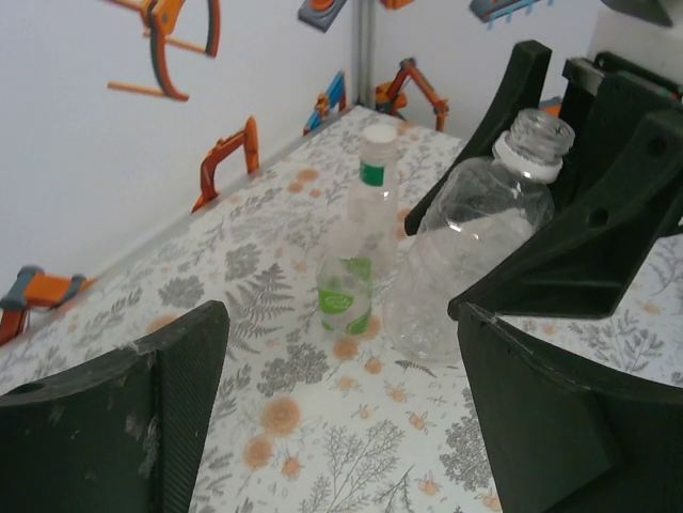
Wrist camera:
Estimate the camera's range to the white cap at x=379, y=136.
442 millimetres

What is the depth value of the green label at x=338, y=302?
445 millimetres

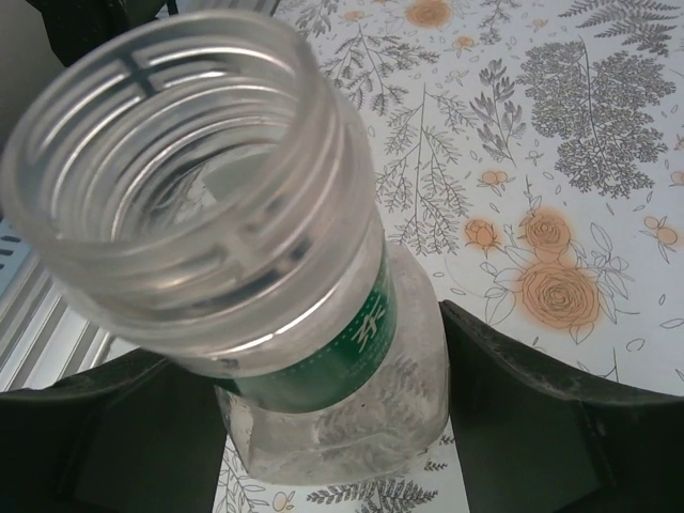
Estimate the camera's range to the spot at x=202, y=423.
109 millimetres

What is the depth value of the spot at x=332, y=66?
358 millimetres

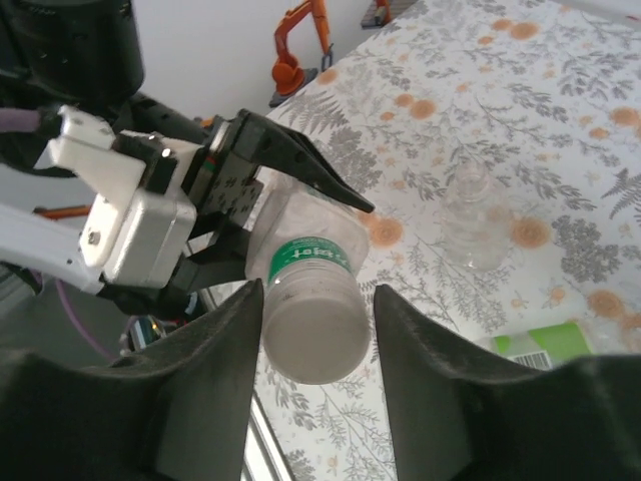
Estimate the camera's range to the spot at x=494, y=341.
370 millimetres

What is the depth value of the spot at x=138, y=228?
154 millimetres

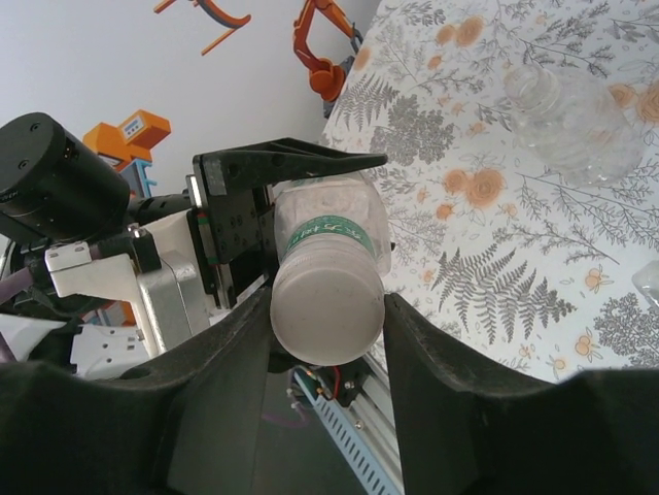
Estimate the camera's range to the spot at x=57, y=208.
220 millimetres

What is the depth value of the white cap at x=327, y=301?
135 millimetres

